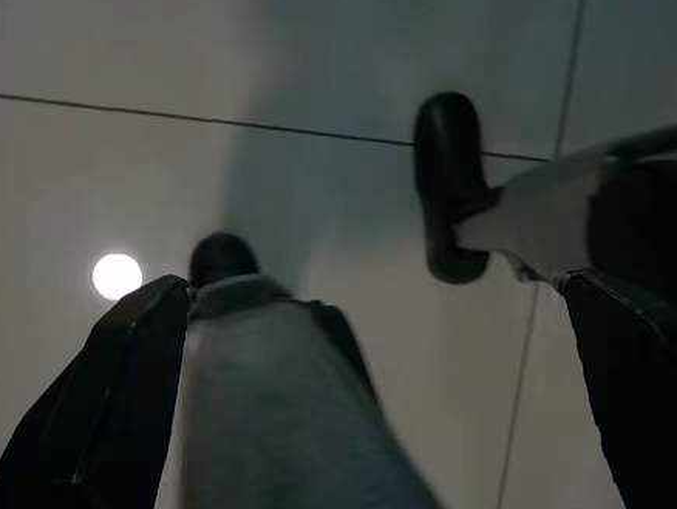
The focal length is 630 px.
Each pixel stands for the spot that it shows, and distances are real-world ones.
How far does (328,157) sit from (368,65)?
0.094 meters

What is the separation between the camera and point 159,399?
3.75 inches

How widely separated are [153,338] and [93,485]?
2.8 cm

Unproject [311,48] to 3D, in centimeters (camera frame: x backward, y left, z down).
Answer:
(-56.9, 2.5, -19.0)

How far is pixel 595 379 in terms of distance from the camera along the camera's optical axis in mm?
104

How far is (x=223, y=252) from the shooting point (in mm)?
568

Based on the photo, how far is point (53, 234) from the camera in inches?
21.80

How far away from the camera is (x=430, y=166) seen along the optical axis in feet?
2.008

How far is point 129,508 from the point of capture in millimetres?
80

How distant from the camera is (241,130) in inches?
22.58

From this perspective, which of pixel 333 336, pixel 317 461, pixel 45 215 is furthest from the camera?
pixel 45 215

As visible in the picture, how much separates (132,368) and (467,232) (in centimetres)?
51.4

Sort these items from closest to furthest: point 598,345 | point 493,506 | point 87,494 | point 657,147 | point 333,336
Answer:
1. point 87,494
2. point 598,345
3. point 333,336
4. point 657,147
5. point 493,506

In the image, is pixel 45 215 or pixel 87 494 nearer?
pixel 87 494

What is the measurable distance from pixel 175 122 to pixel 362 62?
0.183 metres

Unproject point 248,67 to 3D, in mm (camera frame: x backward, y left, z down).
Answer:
(-557, 82, -169)

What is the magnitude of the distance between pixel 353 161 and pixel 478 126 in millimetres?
129

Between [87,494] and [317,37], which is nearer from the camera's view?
[87,494]

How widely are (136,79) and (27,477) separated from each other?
52.1 cm

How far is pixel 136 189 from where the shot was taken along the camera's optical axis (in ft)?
1.845

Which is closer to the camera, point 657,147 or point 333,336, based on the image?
point 333,336

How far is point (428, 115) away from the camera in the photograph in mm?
606

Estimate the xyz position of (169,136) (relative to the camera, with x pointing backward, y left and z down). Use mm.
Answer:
(-559, 153, -106)
